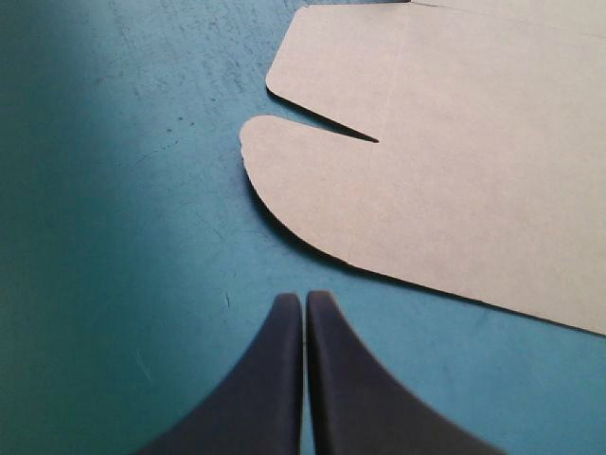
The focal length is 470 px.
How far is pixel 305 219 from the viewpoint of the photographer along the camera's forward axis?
0.302 meters

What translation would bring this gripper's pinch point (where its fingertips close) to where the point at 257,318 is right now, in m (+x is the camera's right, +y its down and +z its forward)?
(-0.025, 0.032, 0.143)

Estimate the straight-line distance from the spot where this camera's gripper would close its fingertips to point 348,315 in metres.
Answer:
0.152

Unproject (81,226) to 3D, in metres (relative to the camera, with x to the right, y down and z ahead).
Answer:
(-0.135, 0.014, 0.294)

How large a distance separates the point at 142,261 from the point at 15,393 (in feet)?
0.294

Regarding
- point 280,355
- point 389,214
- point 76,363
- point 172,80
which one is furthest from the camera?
point 172,80

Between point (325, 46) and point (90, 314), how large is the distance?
0.279 m

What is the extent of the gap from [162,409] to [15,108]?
0.251 m

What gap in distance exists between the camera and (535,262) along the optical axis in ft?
0.954

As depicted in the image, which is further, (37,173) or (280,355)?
(37,173)

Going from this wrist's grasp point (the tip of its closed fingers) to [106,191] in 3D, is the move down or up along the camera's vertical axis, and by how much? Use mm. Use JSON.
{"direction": "up", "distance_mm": 40}

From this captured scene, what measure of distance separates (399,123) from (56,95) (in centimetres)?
26.1

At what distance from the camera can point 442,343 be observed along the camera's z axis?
0.260 m

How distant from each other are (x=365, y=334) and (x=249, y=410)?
201 millimetres

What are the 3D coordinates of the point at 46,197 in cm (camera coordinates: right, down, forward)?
(-16.3, -0.4, 30.5)

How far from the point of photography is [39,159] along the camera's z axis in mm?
323

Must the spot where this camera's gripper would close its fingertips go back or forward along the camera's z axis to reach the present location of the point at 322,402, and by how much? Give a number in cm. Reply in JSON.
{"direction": "back", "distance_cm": 4.6}

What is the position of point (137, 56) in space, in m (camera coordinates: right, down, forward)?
(-0.133, -0.122, 0.389)

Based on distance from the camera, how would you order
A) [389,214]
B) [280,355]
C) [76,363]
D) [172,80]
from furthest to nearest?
[172,80] → [389,214] → [76,363] → [280,355]

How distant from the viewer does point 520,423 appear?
0.238 metres

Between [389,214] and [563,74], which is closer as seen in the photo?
[389,214]

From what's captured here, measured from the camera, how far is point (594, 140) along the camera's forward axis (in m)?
0.351

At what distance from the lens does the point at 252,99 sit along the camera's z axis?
36.6 centimetres

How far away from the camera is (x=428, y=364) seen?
0.829 feet

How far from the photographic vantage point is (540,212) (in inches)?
12.29

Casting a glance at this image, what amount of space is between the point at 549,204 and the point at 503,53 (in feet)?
0.514
